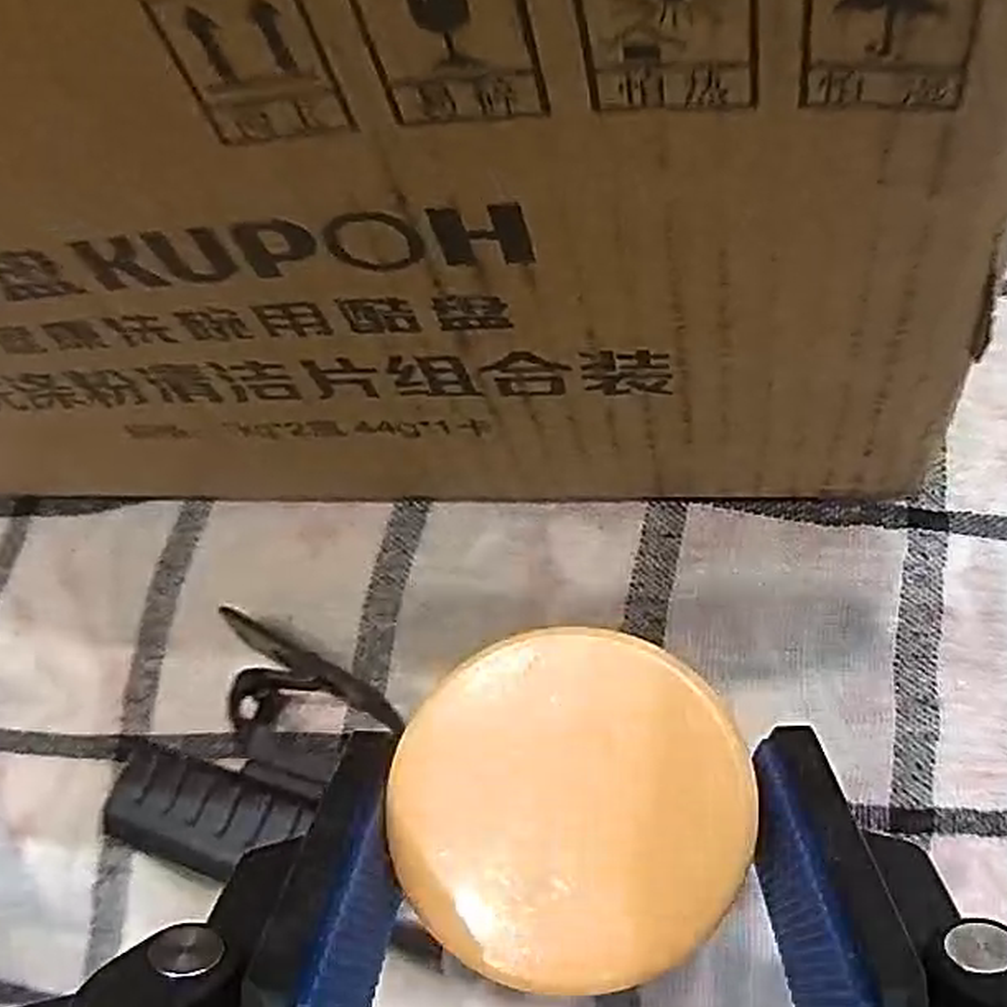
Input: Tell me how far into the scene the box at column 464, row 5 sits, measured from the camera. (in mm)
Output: 87mm
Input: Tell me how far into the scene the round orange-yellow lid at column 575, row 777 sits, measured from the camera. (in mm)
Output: 100mm
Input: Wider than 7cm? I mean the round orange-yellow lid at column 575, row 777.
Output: nope
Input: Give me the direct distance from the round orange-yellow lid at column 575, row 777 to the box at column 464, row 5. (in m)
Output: 0.076m
